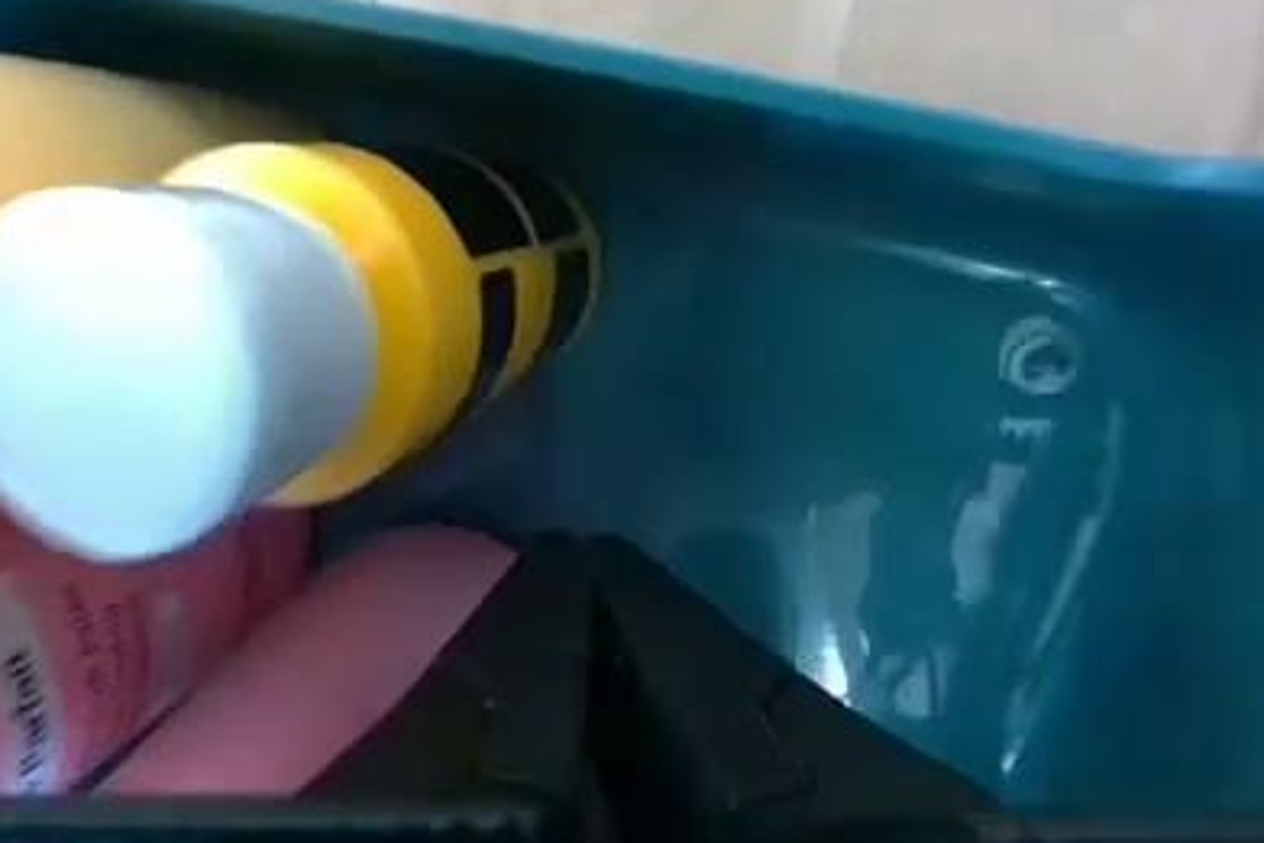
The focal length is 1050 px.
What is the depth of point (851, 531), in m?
0.155
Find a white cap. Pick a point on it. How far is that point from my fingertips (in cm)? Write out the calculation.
Where the fingertips would meet: pixel (585, 601), depth ≈ 11.0 cm
White cap: pixel (163, 366), depth ≈ 6.7 cm
Ahead = object depth - fingertip depth = 6.7 - 11.0 = -4.3 cm
Right of the fingertips ≈ -3.1 cm
Down from the fingertips ≈ -2.2 cm
Total distance = √(ahead² + right² + down²) = √((-4.3)² + (-3.1)² + (-2.2)²) = 5.7 cm
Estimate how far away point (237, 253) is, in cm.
6.8
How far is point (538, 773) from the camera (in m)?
0.061
